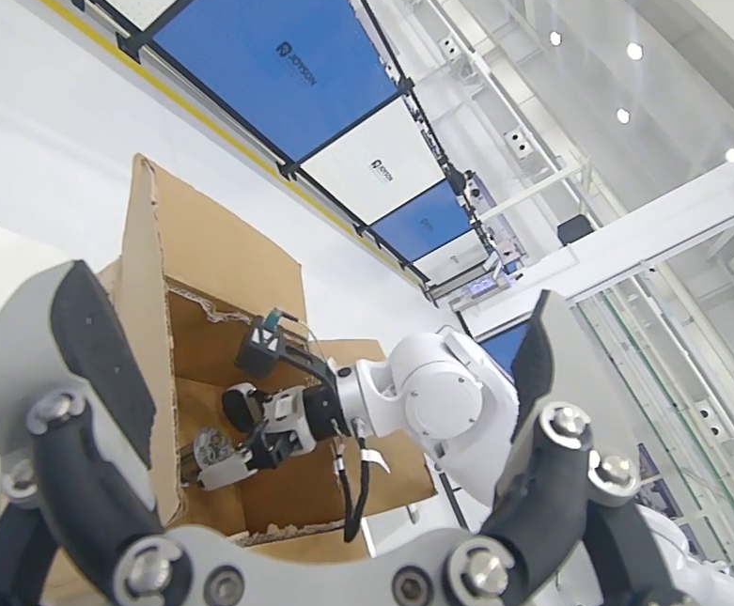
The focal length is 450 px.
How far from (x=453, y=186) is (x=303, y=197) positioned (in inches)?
60.92

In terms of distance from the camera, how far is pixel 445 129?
693.0cm

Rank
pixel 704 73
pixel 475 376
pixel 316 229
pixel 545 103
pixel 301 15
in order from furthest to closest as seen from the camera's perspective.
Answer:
pixel 545 103 > pixel 704 73 > pixel 316 229 > pixel 301 15 > pixel 475 376

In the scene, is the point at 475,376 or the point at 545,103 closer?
the point at 475,376

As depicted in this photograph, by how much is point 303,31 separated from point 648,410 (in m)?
6.83

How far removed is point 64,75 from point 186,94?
2.899 ft

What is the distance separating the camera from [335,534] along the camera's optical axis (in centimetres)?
48.0

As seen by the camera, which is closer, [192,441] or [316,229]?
[192,441]

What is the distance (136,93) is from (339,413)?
82.96 inches

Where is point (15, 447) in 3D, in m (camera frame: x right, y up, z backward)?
(-0.065, -0.027, -0.076)

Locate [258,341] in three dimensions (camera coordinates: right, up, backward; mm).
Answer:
(-98, -35, -406)

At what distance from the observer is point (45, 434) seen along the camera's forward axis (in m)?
0.07

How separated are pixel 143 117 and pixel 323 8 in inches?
45.16

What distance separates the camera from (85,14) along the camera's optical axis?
5.891 ft

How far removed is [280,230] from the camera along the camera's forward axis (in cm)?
270.0

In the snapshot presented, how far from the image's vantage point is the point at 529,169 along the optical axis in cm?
672.5

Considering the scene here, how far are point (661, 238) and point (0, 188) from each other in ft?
19.63

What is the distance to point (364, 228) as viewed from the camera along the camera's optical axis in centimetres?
422.4

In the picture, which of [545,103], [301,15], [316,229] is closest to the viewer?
[301,15]

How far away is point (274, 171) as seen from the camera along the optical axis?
3039 millimetres

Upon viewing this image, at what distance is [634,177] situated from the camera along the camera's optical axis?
21.052ft

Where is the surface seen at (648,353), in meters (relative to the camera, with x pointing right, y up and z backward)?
(3.965, -0.712, -6.783)

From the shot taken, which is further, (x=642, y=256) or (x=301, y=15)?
(x=642, y=256)
